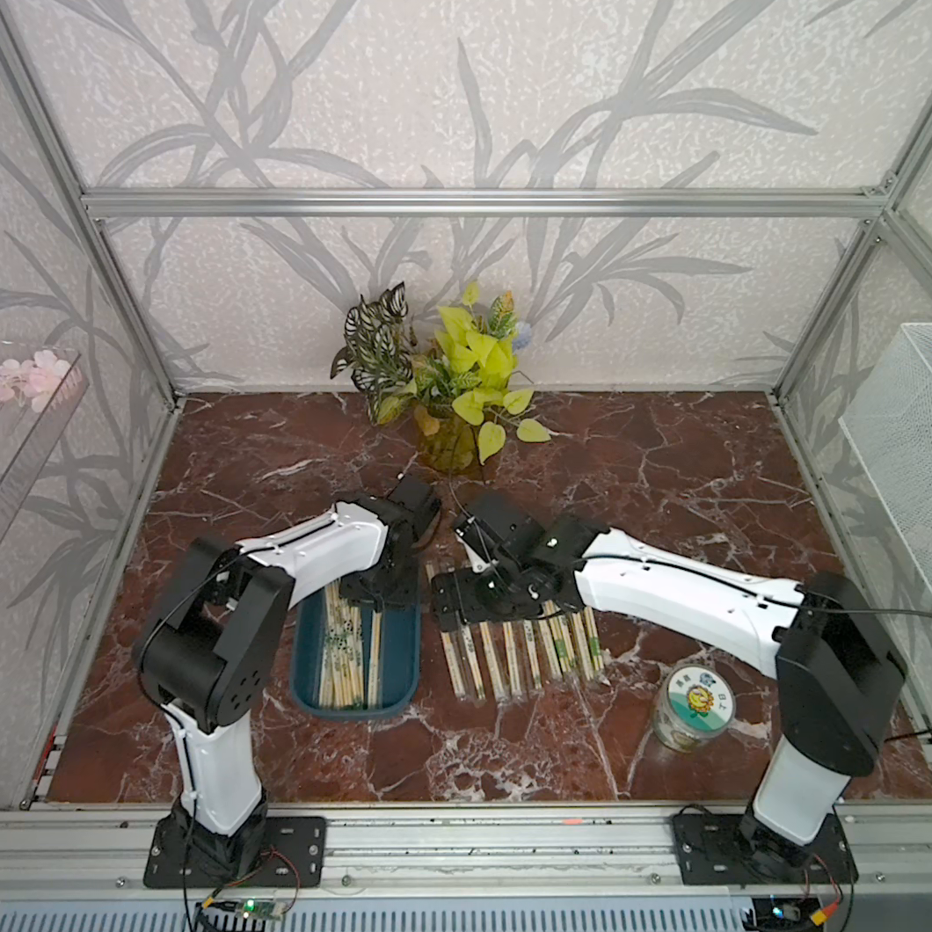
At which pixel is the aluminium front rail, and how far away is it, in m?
(611, 854), 0.761 m
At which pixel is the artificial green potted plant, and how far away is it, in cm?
(456, 387), 92.9 cm
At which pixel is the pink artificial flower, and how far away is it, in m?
(47, 382), 0.770 m
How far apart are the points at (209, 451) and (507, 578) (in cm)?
67.7
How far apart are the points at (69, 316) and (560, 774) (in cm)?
94.2
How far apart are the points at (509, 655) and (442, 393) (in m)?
0.39
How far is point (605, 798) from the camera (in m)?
0.79
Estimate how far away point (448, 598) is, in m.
0.76
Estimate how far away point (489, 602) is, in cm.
73.7
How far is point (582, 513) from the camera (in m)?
1.06
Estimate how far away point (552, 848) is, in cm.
76.6
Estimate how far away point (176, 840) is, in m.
0.75
